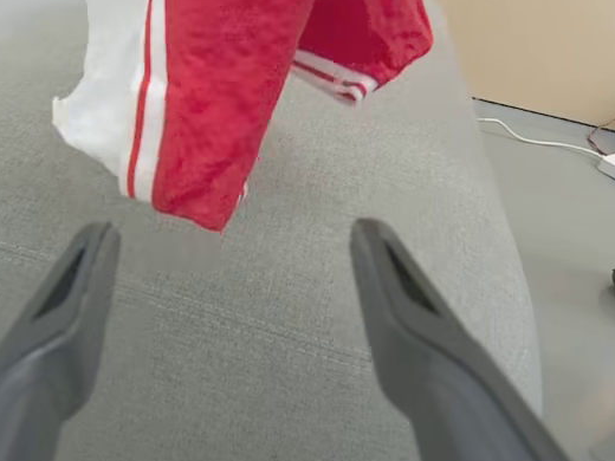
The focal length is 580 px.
Operator: Point <368, 200>: less than 9 inches from camera?
Robot: No
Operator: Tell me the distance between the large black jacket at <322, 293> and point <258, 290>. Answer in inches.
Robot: I'd need a view that shows the large black jacket, and this one doesn't.
